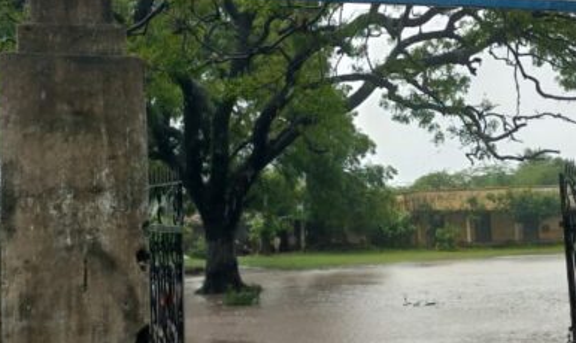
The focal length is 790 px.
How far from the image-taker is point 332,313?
688 inches

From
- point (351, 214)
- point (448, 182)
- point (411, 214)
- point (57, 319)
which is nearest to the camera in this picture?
point (57, 319)

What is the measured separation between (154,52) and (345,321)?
6692 mm

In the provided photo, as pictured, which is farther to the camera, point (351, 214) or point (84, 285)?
point (351, 214)

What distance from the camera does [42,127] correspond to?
13.9ft

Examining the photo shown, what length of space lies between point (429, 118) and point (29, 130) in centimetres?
1675

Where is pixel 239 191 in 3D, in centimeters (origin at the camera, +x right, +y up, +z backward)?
(-137, -61, -2279)

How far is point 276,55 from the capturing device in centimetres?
1797

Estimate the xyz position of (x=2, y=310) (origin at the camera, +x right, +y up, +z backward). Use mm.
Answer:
(-1457, -720, -4084)

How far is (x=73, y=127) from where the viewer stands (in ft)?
13.9

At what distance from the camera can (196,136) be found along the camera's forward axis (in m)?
22.2

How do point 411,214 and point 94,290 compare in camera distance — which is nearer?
point 94,290

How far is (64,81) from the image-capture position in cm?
426

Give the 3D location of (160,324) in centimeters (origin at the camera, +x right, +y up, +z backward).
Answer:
(-87, -105, -537)

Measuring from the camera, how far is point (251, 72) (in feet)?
61.5

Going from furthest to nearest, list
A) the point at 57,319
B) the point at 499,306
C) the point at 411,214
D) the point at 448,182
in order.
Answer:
the point at 448,182
the point at 411,214
the point at 499,306
the point at 57,319

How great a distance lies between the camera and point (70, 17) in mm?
4417

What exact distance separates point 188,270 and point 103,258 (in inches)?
1239

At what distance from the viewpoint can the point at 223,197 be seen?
22.8 meters

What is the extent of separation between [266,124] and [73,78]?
16.3 meters

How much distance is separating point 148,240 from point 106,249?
0.28 meters

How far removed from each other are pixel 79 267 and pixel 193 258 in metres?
37.5

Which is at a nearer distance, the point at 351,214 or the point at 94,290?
the point at 94,290
